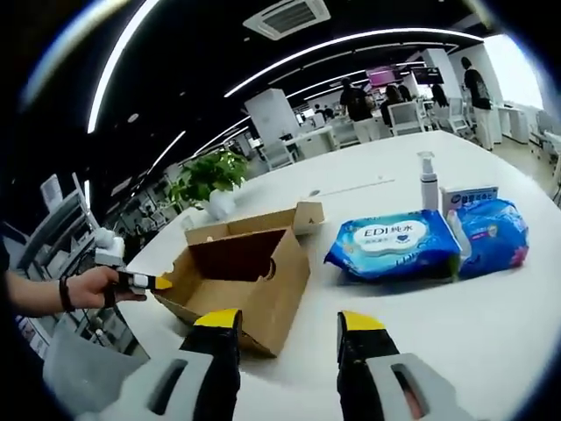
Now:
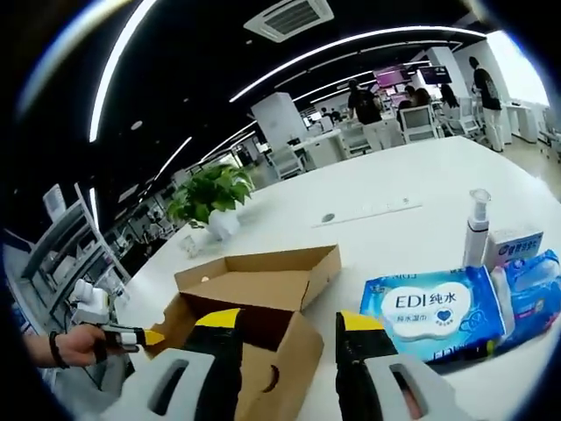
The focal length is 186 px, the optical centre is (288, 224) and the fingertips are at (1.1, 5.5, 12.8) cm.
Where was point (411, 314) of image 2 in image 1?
[376, 238]
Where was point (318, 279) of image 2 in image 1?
[303, 216]
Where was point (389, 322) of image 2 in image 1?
[359, 245]
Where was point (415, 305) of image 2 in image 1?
[380, 233]
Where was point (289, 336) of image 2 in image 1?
[283, 244]
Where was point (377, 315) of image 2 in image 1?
[349, 243]
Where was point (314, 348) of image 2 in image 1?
[302, 267]
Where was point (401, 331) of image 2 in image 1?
[368, 248]
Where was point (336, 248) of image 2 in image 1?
[320, 205]
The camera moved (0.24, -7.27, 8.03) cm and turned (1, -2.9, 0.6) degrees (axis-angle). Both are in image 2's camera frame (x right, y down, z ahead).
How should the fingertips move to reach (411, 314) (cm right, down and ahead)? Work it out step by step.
Match in image 1: (376, 238)
Lens distortion: too large to triangulate
Estimated depth ~ 14.9 cm
Right of the camera ~ 13.1 cm
Down from the camera ~ 9.6 cm
Offset = (right, down, depth) - fingertips = (13.1, 9.6, 14.9) - (1.1, 5.5, 12.8) = (12.0, 4.1, 2.1) cm
Between the fingers? no
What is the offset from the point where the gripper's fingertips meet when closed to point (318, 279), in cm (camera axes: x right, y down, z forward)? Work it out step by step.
Match in image 1: (303, 216)
Lens distortion: small
With the camera's turn undone = (303, 216) rotated by (-1, 2.9, -0.6) degrees = (312, 219)
Disparity in y = 219 - 279 = -60 px
Pixels from centre = 219 - 224 = -5 px
Depth = (focal length * move down - pixels from centre * move ahead) / disparity = (186 * (-7.27) - (-5) * 8.03) / (-60) = (-1352.22 - (-40.15)) / (-60) = -1312.07 / (-60) = 21.9 cm
Right of the camera ~ 3.6 cm
Down from the camera ~ 6.7 cm
Offset = (right, down, depth) - fingertips = (3.6, 6.7, 21.9) - (1.1, 5.5, 12.8) = (2.5, 1.2, 9.1) cm
Between the fingers? no
